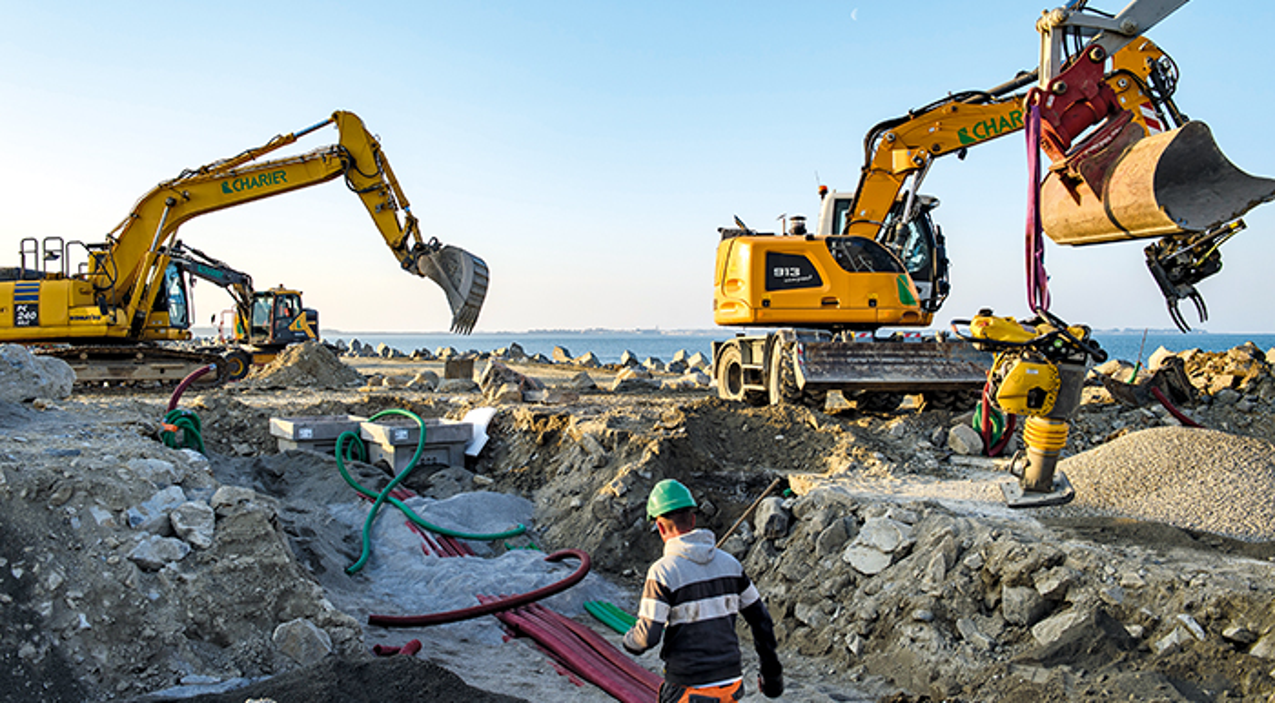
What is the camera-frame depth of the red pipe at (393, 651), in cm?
500.0
